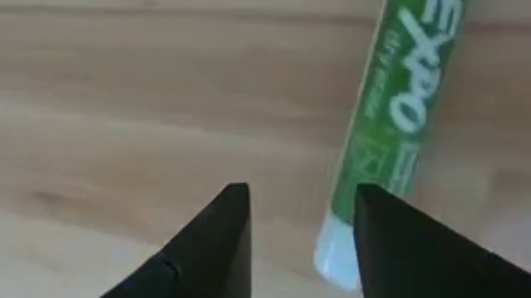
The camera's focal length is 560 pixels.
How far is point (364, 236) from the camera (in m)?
0.096
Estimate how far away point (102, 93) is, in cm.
16.4
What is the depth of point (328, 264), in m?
0.135
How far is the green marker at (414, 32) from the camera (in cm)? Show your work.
True span ~ 1.6 cm
Opposite edges: (379, 21), (454, 45)
Apparent span = sqrt((454 - 379)**2 + (45 - 21)**2) = 79 px
Distance = focal length * true span / apparent span = 560 * 1.6 / 79 = 11.3 cm
